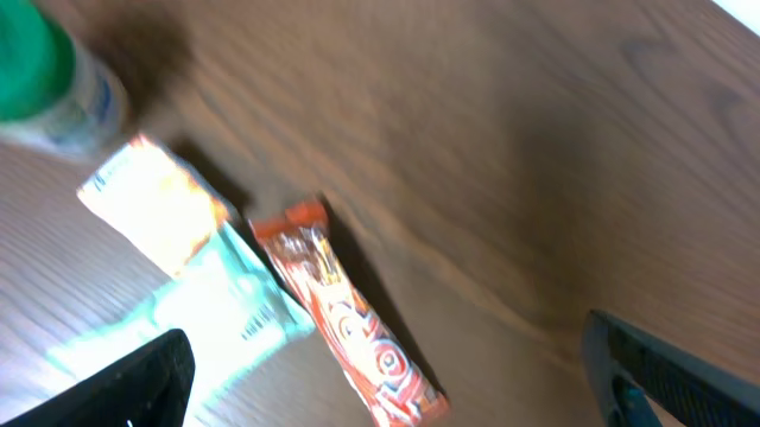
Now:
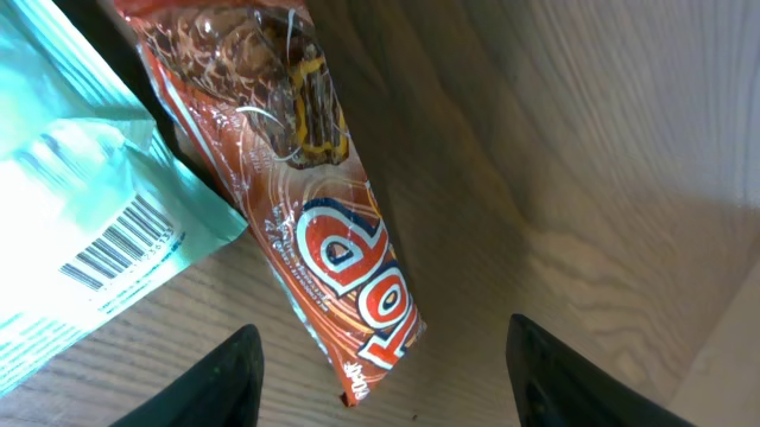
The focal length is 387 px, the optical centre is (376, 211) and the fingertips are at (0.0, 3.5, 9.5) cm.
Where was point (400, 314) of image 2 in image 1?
[402, 373]
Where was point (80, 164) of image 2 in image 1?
[244, 291]
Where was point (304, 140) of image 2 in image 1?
[325, 273]
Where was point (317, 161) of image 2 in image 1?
[332, 282]
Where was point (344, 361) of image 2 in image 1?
[372, 405]
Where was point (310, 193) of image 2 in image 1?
[333, 298]
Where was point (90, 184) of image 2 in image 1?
[247, 298]
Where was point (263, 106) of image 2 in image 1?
[308, 261]
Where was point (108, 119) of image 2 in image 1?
[253, 273]
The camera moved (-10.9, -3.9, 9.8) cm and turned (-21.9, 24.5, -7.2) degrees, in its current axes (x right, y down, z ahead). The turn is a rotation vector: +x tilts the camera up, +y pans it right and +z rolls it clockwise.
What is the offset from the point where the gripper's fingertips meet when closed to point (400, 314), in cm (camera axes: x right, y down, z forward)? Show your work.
In image 1: (402, 373)
Lens distortion: small
Without the rotation = (402, 373) rotated by (21.9, -24.5, 7.2) degrees = (222, 212)
Disparity in x = 222 - 400 = -178 px
Pixels from centre = 222 - 376 = -154 px
Depth = (focal length * move right - pixels from centre * move ahead) / disparity = (387 * (-10.9) - (-154) * 9.8) / (-178) = (-4218.3 - (-1509.2)) / (-178) = -2709.1 / (-178) = 15.2 cm
Right of the camera = (x - centre x) * depth / focal length = (400 - 376) * 15.2 / 387 = 0.9 cm
Down from the camera = (y - centre y) * depth / focal length = (314 - 211) * 15.2 / 387 = 4.0 cm
Offset = (right, down, depth) - fingertips = (0.9, 4.0, 15.2) - (0.0, 3.5, 9.5) = (0.9, 0.5, 5.7) cm
Is that point where the fingertips would close? no
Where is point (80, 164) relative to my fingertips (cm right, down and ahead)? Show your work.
In image 1: (244, 291)
Lens distortion: small
Without the rotation = (244, 291) rotated by (21.9, -24.5, 7.2) degrees = (7, 105)
Disparity in x = 7 - 80 = -73 px
Pixels from centre = 7 - 376 = -369 px
Depth = (focal length * move right - pixels from centre * move ahead) / disparity = (387 * (-10.9) - (-369) * 9.8) / (-73) = (-4218.3 - (-3616.2)) / (-73) = -602.1 / (-73) = 8.2 cm
Right of the camera = (x - centre x) * depth / focal length = (80 - 376) * 8.2 / 387 = -6.3 cm
Down from the camera = (y - centre y) * depth / focal length = (164 - 211) * 8.2 / 387 = -1.0 cm
Offset = (right, down, depth) - fingertips = (-6.3, -1.0, 8.2) - (0.0, 3.5, 9.5) = (-6.3, -4.5, -1.3) cm
Is that point where the fingertips would close? no
